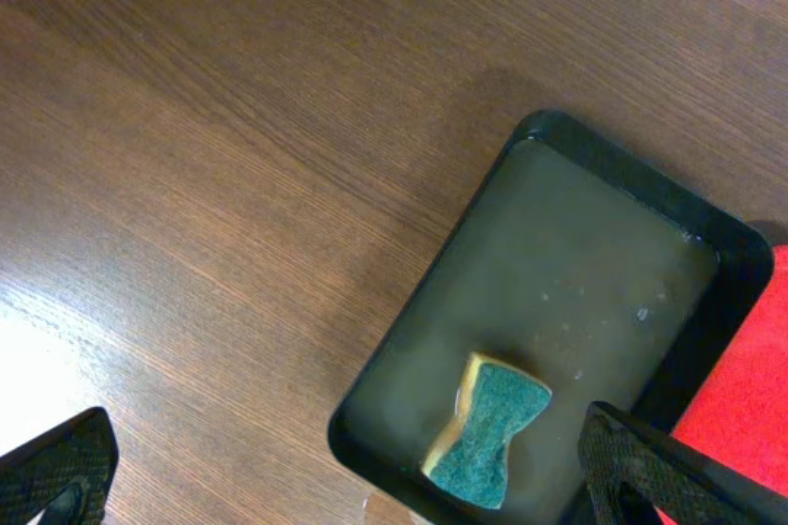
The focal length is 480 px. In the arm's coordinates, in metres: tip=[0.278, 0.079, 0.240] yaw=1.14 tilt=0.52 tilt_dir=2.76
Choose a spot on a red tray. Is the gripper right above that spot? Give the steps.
Red tray: at (775, 394)
Going straight down, the gripper lands at: (360, 330)
Gap right in the picture ≈ 0.294 m
Gap up in the picture ≈ -0.042 m
Picture right, in the arm's axes = (cos(yaw), sin(yaw)) = (cos(1.14), sin(1.14)) = (0.418, 0.909)
Picture up, in the arm's axes = (-sin(yaw), cos(yaw)) = (-0.909, 0.418)
Move = gap right × picture right + gap up × picture up = 0.294 × (0.418, 0.909) + (-0.042) × (-0.909, 0.418) = (0.161, 0.250) m
New position = tip + move = (0.278, 0.079) + (0.161, 0.250) = (0.439, 0.329) m
Distance to move = √(0.161² + 0.250²) = 0.297 m
Lined up (within 0.02 m)? 0.297 ≥ 0.02, so no
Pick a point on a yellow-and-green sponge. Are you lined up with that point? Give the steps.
Yellow-and-green sponge: at (489, 435)
Going straight down, the gripper lands at: (360, 330)
Gap right in the picture ≈ 0.086 m
Gap up in the picture ≈ -0.065 m
Picture right, in the arm's axes = (cos(yaw), sin(yaw)) = (cos(1.14), sin(1.14)) = (0.418, 0.909)
Picture up, in the arm's axes = (-sin(yaw), cos(yaw)) = (-0.909, 0.418)
Move = gap right × picture right + gap up × picture up = 0.086 × (0.418, 0.909) + (-0.065) × (-0.909, 0.418) = (0.095, 0.051) m
New position = tip + move = (0.278, 0.079) + (0.095, 0.051) = (0.373, 0.130) m
Distance to move = √(0.095² + 0.051²) = 0.108 m
Lined up (within 0.02 m)? 0.108 ≥ 0.02, so no
